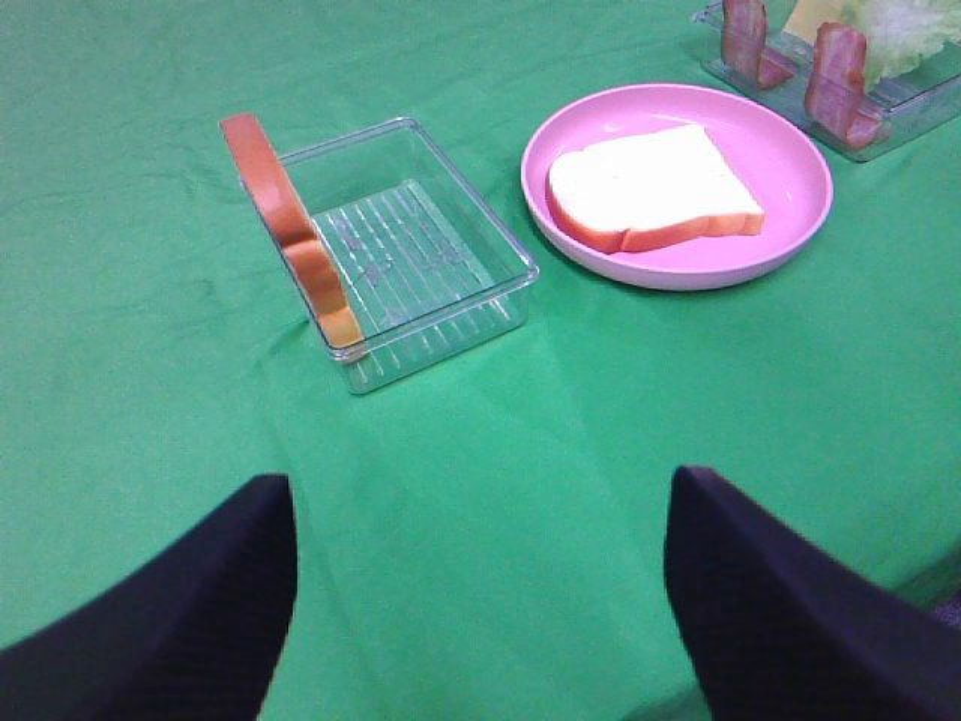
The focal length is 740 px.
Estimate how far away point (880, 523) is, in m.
0.377
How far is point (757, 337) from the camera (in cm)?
45.8
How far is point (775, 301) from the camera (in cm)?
47.6
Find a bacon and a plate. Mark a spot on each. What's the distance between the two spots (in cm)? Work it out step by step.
Bacon: at (835, 104), depth ≈ 55.7 cm
Plate: at (772, 156), depth ≈ 54.9 cm
Offset across the image ≈ 6.4 cm
Depth offset = 55.7 - 54.9 = 0.8 cm
Straight-line distance = √(offset across the image² + depth offset²) = √(6.4² + 0.8²) = 6.4 cm
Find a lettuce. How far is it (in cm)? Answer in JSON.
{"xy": [906, 30], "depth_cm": 59.9}
